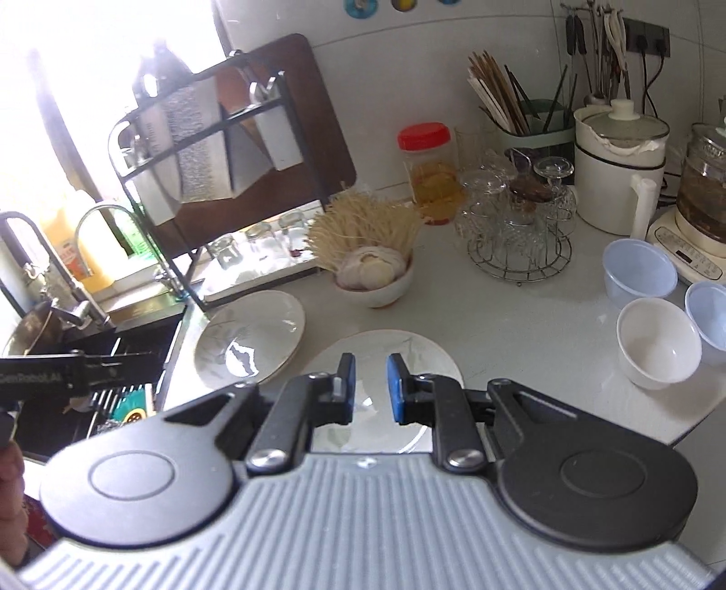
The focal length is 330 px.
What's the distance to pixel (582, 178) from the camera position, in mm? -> 461
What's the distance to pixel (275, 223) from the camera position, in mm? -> 576
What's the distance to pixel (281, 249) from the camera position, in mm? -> 608
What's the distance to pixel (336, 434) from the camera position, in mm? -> 334
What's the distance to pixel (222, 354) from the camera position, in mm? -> 469
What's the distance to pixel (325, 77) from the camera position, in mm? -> 507
